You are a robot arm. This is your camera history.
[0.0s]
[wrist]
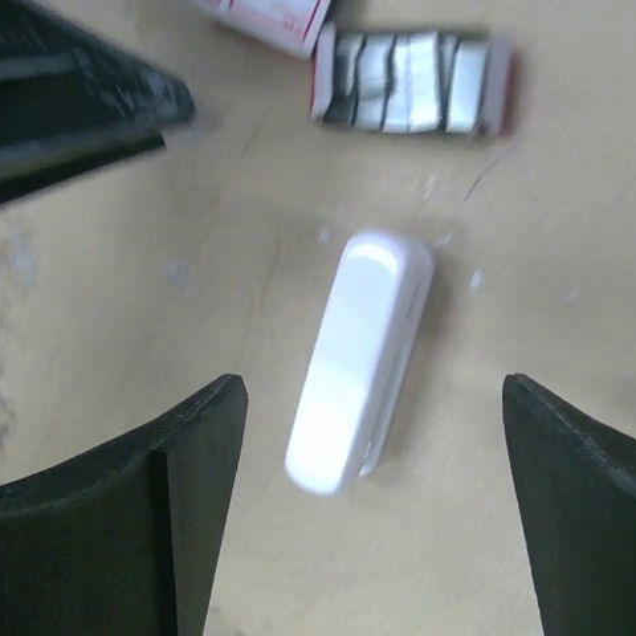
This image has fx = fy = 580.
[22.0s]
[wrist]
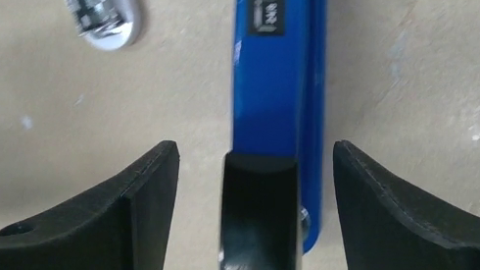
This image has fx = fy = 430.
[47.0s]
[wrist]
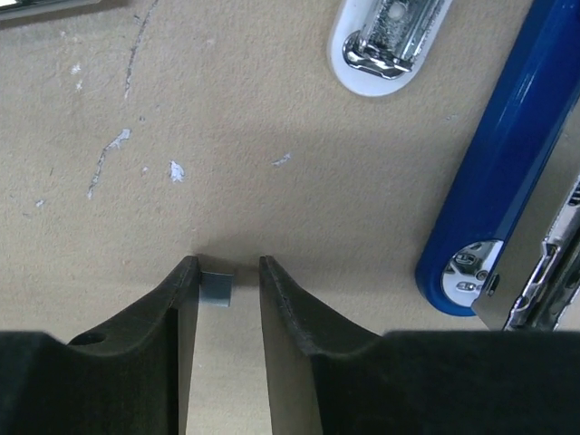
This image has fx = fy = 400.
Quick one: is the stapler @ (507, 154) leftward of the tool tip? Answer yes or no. no
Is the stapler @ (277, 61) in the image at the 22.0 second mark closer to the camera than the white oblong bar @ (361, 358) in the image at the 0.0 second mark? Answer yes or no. yes
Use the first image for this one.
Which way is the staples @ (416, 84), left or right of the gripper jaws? right
